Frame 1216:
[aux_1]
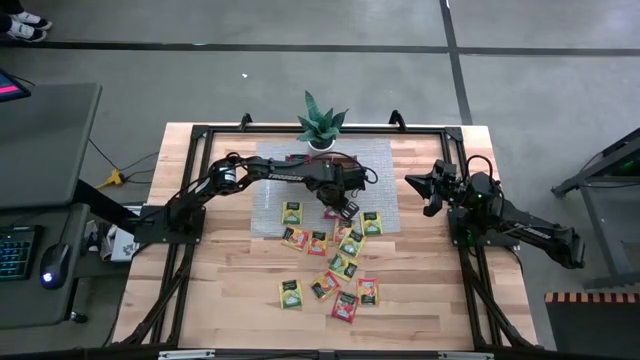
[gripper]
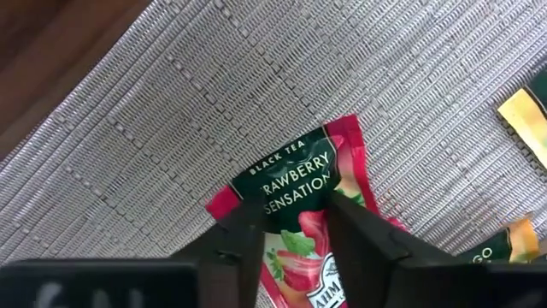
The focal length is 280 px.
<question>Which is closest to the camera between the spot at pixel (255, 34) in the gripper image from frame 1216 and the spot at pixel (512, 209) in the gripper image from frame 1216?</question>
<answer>the spot at pixel (255, 34) in the gripper image from frame 1216</answer>
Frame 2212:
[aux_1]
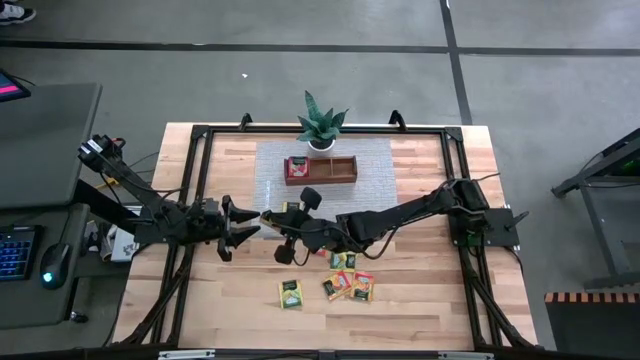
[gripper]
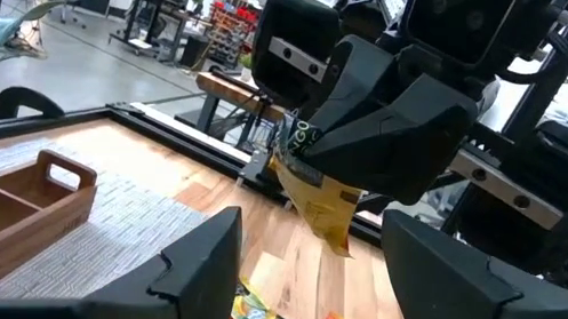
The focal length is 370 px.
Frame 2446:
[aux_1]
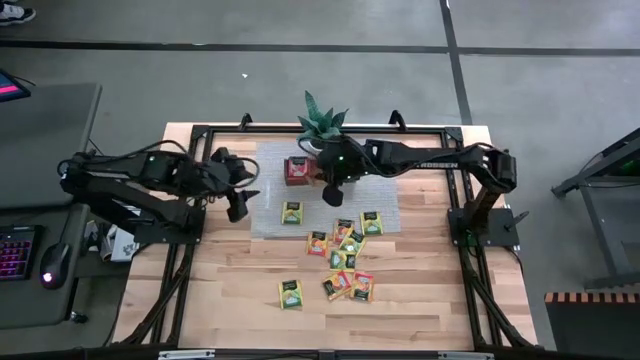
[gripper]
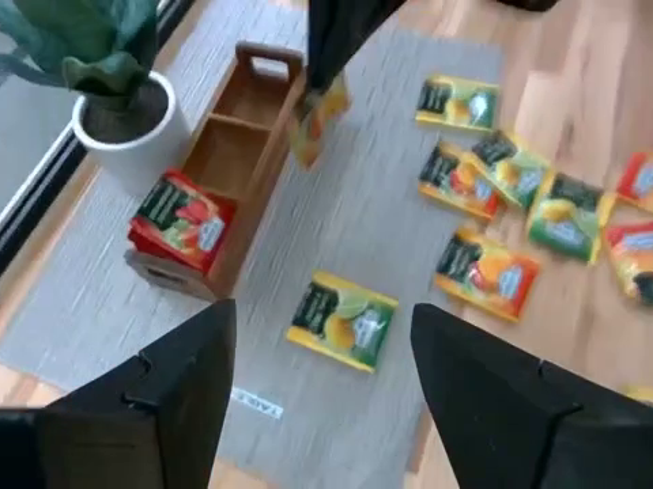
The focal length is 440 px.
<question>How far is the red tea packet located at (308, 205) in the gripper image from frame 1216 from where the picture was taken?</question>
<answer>9.1 cm</answer>
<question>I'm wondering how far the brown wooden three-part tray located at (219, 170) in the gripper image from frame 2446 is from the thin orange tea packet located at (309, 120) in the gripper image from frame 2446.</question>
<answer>17.4 cm</answer>
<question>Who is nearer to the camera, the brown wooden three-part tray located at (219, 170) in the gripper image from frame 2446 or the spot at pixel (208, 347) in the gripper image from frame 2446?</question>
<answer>the spot at pixel (208, 347) in the gripper image from frame 2446</answer>
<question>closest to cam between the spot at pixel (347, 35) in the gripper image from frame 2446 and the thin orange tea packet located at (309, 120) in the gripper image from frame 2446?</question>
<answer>the spot at pixel (347, 35) in the gripper image from frame 2446</answer>
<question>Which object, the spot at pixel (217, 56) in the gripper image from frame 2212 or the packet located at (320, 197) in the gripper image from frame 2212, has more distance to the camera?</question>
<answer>the spot at pixel (217, 56) in the gripper image from frame 2212</answer>
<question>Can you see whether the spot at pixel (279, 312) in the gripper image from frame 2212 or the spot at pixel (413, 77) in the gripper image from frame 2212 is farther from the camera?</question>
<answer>the spot at pixel (279, 312) in the gripper image from frame 2212</answer>
